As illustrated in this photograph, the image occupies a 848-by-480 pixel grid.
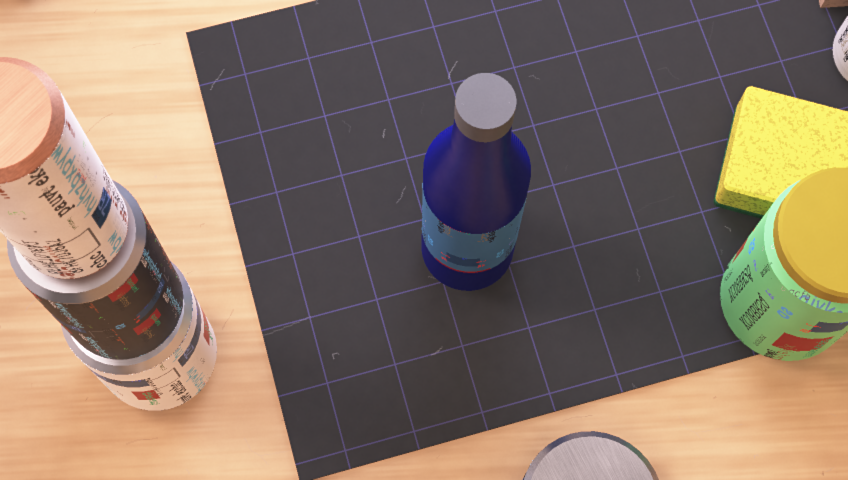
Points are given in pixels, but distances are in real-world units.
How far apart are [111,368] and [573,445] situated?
27.4 cm

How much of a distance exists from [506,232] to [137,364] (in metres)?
0.220

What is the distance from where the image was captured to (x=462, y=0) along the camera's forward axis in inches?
37.37

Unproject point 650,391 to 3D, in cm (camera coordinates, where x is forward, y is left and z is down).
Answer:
(86.7, -14.3, 9.5)

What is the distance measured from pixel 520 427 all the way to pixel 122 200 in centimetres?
32.4

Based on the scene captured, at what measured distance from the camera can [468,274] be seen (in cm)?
85.0

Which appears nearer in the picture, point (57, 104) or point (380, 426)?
point (57, 104)

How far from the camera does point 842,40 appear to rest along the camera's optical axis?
35.91 inches

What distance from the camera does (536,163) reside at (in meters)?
0.912

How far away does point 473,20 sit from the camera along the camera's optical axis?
3.099 ft

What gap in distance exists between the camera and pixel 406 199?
2.963ft

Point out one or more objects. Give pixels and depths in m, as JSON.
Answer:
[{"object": "bottle", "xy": [474, 187], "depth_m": 0.731}]

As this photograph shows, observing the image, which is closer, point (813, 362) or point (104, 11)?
point (813, 362)

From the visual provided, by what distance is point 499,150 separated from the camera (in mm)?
703

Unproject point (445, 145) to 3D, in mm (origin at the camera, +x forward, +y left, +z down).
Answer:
(732, -11, -50)

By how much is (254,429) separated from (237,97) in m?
0.225

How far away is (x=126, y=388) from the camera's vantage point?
2.608ft

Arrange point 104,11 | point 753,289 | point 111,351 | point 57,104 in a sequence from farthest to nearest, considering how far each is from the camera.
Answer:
point 104,11
point 753,289
point 111,351
point 57,104
